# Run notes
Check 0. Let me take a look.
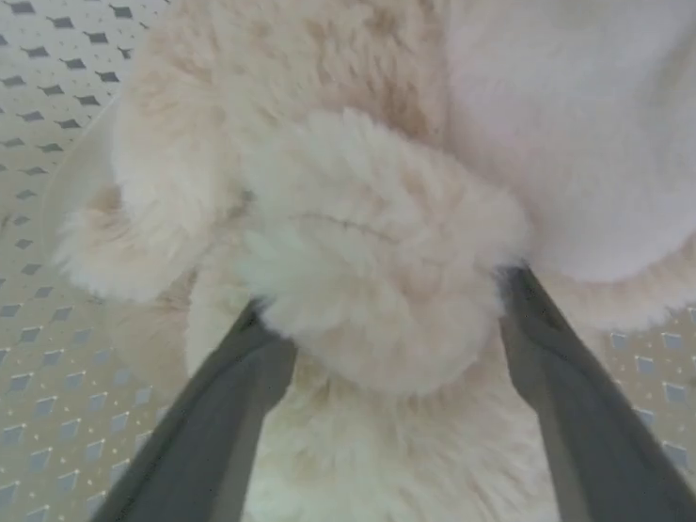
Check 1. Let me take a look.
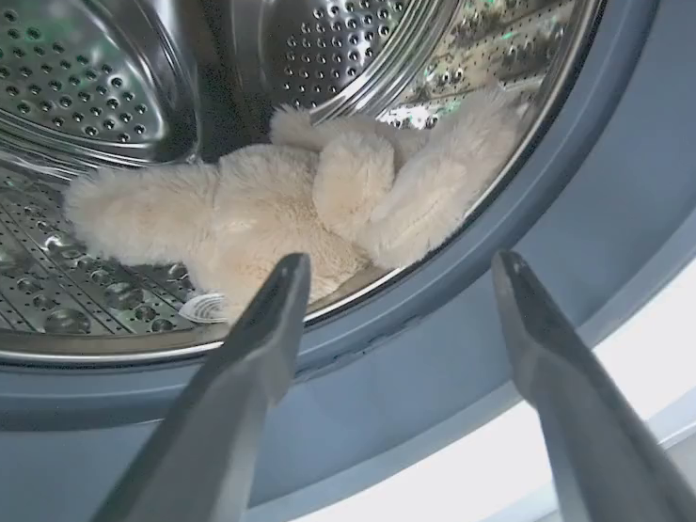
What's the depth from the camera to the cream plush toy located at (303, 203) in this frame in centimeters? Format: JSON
{"estimate_cm": 26.4}
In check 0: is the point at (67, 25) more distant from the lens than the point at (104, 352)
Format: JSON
{"estimate": false}
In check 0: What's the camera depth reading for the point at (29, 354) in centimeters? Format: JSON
{"estimate_cm": 19.4}
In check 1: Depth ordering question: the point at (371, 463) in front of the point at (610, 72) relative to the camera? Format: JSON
{"estimate": false}
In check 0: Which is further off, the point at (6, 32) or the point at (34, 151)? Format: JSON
{"estimate": "point at (34, 151)"}
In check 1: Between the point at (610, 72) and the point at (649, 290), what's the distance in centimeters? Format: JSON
{"estimate_cm": 8.2}
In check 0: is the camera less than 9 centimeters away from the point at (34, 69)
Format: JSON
{"estimate": false}
